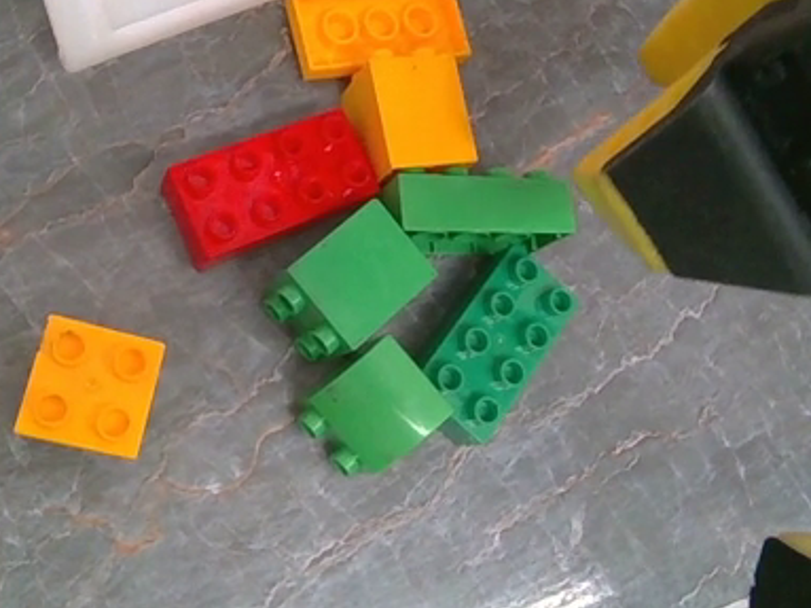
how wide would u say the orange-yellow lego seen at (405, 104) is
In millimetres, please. Roughly 38 millimetres.
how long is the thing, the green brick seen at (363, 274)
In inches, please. Roughly 1.8 inches.
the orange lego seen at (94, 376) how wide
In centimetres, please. Roughly 3.1 centimetres.
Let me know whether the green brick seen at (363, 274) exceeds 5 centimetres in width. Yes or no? No.
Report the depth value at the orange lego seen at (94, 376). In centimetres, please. Roughly 21.6 centimetres.
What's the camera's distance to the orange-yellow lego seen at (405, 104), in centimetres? Roughly 27.3 centimetres.
